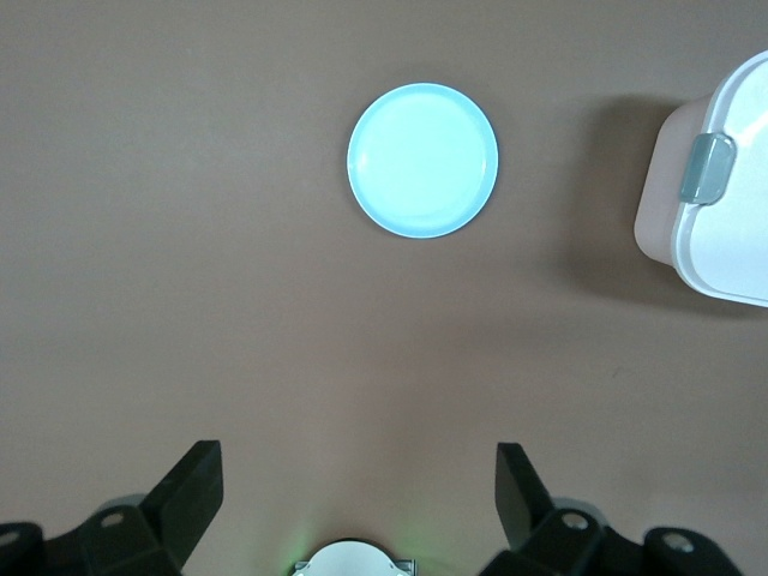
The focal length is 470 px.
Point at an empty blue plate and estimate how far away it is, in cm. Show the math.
Position in the image: (423, 161)
Endpoints: (423, 83), (423, 238)
Size in the image = 238 - 83 = 155 px
Actual size ≈ 18.7 cm
Depth = focal length × actual size / size in the image = 470 × 18.7 / 155 = 56.7 cm
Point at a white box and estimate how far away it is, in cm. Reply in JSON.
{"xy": [720, 229], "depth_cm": 45.1}
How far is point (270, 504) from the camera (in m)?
0.696
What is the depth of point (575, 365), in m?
0.645
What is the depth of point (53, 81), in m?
0.575
